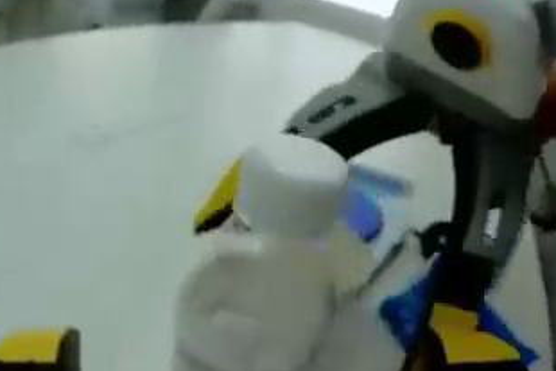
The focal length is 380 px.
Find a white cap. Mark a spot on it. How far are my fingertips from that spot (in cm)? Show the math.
Where the fingertips would meet: at (241, 319), depth ~ 12.4 cm
White cap: at (295, 180), depth ~ 9.6 cm
Forward = object depth - fingertip depth = 9.6 - 12.4 = -2.8 cm
Right of the fingertips ~ 1.4 cm
Down from the fingertips ~ -4.9 cm
Total distance = sqrt(forward**2 + right**2 + down**2) = sqrt((-2.8)**2 + 1.4**2 + (-4.9)**2) = 5.8 cm
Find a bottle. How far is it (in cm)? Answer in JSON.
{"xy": [255, 305], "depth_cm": 11.0}
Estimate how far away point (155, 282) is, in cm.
27.9
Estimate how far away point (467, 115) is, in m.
0.153
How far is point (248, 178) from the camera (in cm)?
10.5
